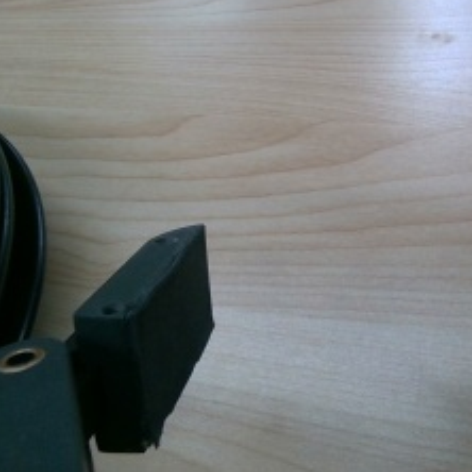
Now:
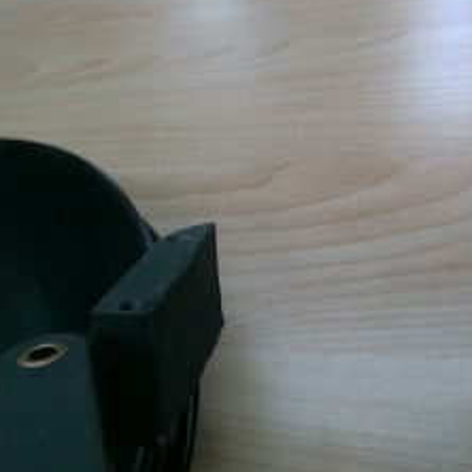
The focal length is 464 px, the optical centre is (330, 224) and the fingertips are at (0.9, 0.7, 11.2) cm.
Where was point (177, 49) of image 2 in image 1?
out of view
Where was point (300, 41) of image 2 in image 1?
out of view
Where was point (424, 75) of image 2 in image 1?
[350, 40]
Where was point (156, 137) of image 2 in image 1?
[67, 76]
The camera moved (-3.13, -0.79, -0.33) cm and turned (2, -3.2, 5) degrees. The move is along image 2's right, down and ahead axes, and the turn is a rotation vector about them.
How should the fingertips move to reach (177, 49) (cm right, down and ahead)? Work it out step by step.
Same point in image 1: out of view, so can't triangulate
Estimated depth ≈ 28.0 cm
Right of the camera = (x - centre x) * depth / focal length = (177 - 330) * 28.0 / 464 = -9.2 cm
Down from the camera = (y - centre y) * depth / focal length = (49 - 224) * 28.0 / 464 = -10.6 cm
Offset = (right, down, depth) - fingertips = (-9.2, -10.6, 28.0) - (0.9, 0.7, 11.2) = (-10.1, -11.3, 16.8) cm
Would the fingertips close on that exact spot? no
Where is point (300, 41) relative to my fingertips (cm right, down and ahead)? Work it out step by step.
Same point in image 1: out of view, so can't triangulate
Estimated depth ≈ 26.3 cm
Right of the camera = (x - centre x) * depth / focal length = (300 - 330) * 26.3 / 464 = -1.7 cm
Down from the camera = (y - centre y) * depth / focal length = (41 - 224) * 26.3 / 464 = -10.4 cm
Offset = (right, down, depth) - fingertips = (-1.7, -10.4, 26.3) - (0.9, 0.7, 11.2) = (-2.6, -11.1, 15.1) cm
Would the fingertips close on that exact spot? no
